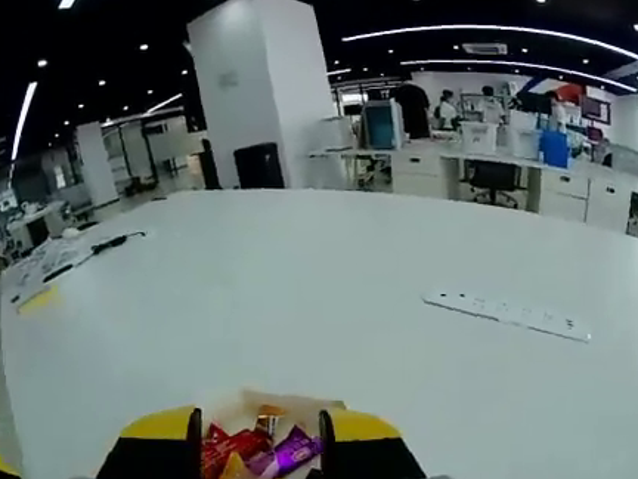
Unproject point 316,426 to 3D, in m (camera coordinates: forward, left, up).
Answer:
(0.262, -0.004, -0.178)

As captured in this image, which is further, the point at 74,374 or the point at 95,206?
the point at 95,206

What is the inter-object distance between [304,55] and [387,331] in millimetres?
3311

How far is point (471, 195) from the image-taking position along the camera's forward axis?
10.392 ft

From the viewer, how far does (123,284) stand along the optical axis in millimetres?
628

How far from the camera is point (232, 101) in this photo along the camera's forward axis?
114.87 inches

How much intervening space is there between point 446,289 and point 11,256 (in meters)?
5.960

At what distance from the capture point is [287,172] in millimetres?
2954

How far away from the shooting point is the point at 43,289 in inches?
25.32

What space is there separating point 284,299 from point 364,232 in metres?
0.327

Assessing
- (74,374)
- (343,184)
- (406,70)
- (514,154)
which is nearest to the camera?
(74,374)

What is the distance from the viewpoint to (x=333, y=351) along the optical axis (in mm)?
383

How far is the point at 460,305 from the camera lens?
445 mm

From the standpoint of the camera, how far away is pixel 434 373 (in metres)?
0.326

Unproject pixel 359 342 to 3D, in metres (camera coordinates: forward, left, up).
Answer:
(0.395, -0.056, -0.133)

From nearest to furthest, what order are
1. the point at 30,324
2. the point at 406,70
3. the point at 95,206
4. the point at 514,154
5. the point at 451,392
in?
the point at 451,392, the point at 30,324, the point at 514,154, the point at 95,206, the point at 406,70

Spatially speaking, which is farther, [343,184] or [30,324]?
[343,184]

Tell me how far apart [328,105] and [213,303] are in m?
3.305

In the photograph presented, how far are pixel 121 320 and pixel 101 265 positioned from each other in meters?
0.418

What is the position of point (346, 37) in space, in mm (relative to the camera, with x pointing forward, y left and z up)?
(4644, -638, 3520)

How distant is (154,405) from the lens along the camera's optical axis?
0.978ft

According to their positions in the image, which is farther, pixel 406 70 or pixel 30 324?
pixel 406 70

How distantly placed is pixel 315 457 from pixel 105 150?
7583mm
